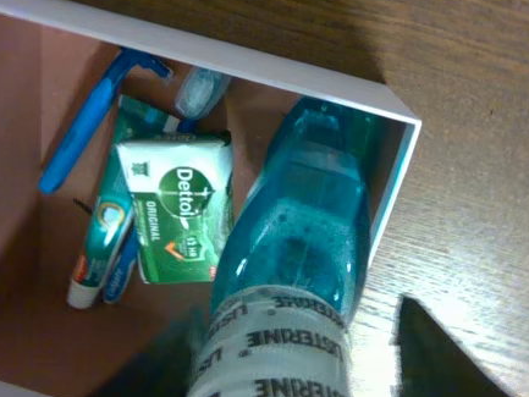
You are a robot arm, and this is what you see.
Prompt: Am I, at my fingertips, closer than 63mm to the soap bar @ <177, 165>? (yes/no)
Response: no

